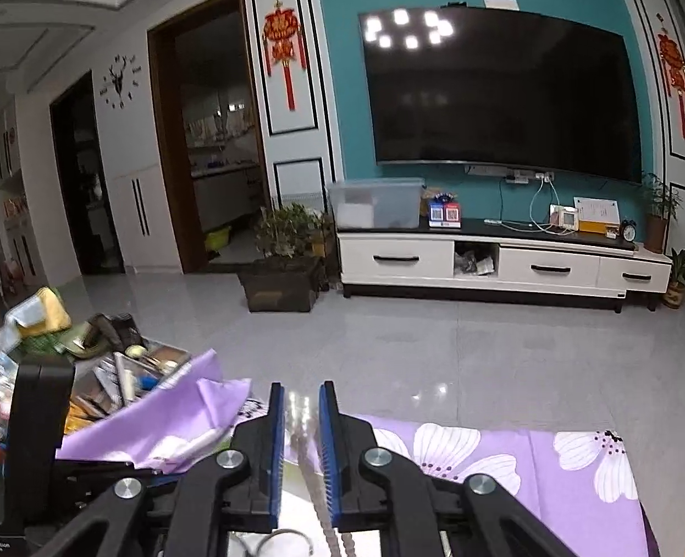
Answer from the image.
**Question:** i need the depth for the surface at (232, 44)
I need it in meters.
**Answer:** about 2.462 m

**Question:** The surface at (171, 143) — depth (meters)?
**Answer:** about 2.244 m

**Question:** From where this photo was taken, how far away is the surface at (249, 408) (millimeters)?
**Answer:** about 484 mm

